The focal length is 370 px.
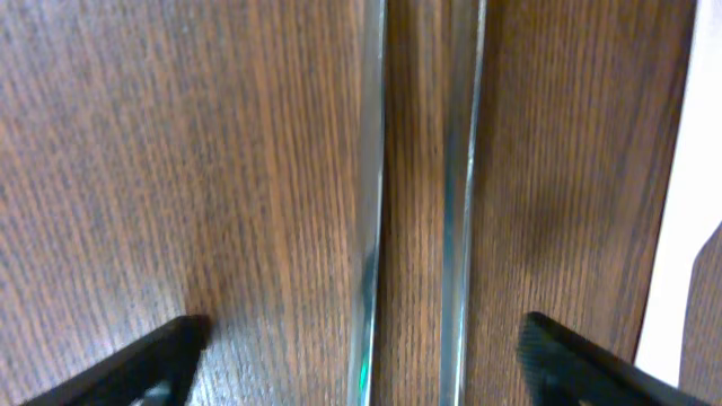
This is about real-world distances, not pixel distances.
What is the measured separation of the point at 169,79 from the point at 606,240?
13.2 cm

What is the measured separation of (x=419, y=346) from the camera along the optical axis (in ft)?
0.37

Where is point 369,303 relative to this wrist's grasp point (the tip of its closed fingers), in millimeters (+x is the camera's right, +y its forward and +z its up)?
(3, 10, 5)

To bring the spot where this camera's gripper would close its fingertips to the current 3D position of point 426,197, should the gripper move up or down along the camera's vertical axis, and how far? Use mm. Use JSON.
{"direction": "up", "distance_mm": 35}

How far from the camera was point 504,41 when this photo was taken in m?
0.09

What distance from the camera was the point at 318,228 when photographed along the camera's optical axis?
9.7 centimetres

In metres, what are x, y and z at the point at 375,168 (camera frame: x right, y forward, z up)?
(0.003, 0.096, 0.009)

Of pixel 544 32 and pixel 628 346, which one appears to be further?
pixel 628 346

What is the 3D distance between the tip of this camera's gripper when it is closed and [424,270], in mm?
26

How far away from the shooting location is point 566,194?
108 mm

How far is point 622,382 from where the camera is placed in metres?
0.06

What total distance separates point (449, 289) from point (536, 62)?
0.07 m

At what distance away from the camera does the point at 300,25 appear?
0.08 metres

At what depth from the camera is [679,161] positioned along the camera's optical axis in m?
0.11

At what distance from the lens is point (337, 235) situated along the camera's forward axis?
0.323 feet

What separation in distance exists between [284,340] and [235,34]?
0.263 feet

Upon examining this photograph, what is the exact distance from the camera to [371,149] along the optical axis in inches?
3.72

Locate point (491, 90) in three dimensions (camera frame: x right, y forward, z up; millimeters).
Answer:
(34, 96, 30)

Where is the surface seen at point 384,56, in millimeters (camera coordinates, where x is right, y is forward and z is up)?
(5, 89, 36)

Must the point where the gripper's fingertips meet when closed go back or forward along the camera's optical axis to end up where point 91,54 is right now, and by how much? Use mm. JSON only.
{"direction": "back", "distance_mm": 17}

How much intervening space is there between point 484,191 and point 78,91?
4.01 inches

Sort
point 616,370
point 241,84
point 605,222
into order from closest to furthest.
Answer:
point 616,370 → point 241,84 → point 605,222

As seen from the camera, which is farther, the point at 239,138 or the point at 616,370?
the point at 239,138

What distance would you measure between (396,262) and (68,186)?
0.272ft

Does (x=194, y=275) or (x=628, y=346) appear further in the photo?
(x=628, y=346)

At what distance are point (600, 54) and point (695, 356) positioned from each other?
0.12 metres

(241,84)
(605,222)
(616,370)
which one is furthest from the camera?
(605,222)
